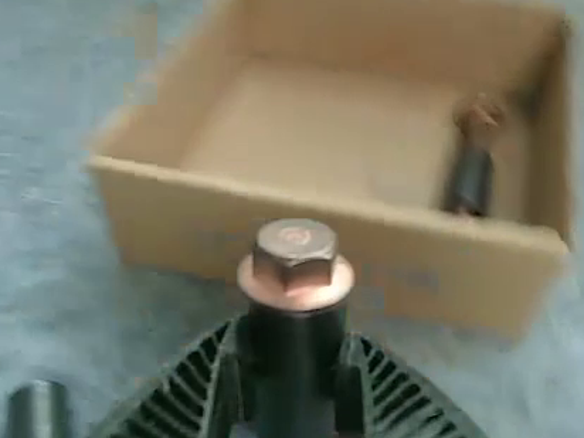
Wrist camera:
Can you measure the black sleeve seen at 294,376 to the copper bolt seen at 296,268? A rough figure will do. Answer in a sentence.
As the crow flies, the black sleeve seen at 294,376 to the copper bolt seen at 296,268 is 0.02 meters.
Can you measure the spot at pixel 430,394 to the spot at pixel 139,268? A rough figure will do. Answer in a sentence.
As the crow flies, the spot at pixel 430,394 to the spot at pixel 139,268 is 0.17 meters.
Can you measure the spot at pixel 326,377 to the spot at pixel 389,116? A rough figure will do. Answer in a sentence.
As the crow flies, the spot at pixel 326,377 to the spot at pixel 389,116 is 0.20 meters.
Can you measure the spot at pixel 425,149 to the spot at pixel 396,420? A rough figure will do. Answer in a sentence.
As the crow flies, the spot at pixel 425,149 to the spot at pixel 396,420 is 0.20 meters.
